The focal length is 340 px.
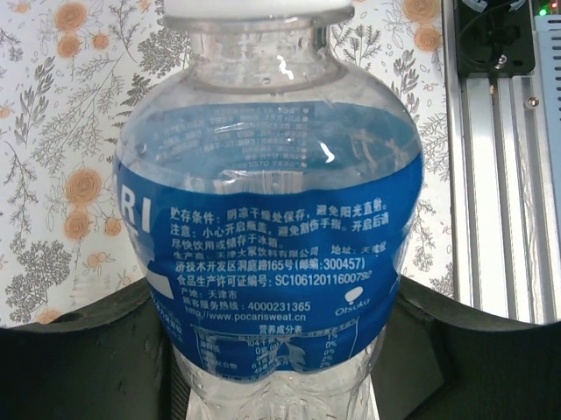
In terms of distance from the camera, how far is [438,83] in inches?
13.71

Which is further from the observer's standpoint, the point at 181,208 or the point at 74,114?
the point at 74,114

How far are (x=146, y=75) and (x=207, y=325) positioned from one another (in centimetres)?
38.6

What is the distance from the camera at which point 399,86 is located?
0.351 metres

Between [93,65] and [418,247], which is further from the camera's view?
[93,65]

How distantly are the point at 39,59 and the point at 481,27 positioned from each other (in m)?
0.488

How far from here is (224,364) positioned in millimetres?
66

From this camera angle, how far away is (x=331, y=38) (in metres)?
0.369

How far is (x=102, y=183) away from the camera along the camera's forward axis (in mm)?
358

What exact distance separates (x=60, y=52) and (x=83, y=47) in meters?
0.028

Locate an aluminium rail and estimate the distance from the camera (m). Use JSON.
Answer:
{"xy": [491, 175], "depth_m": 0.325}

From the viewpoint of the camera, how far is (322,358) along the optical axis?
6.4 cm

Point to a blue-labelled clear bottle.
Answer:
(273,237)

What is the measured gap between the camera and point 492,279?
1.005ft

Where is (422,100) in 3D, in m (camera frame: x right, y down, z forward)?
(0.147, -0.112, 0.346)

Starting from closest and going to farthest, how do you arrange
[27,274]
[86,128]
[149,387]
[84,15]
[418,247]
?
1. [149,387]
2. [418,247]
3. [27,274]
4. [86,128]
5. [84,15]

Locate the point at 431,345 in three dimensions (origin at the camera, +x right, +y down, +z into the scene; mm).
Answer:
(30, 26, 67)

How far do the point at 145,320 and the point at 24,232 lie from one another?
0.357 metres

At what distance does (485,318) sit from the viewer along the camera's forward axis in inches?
2.88
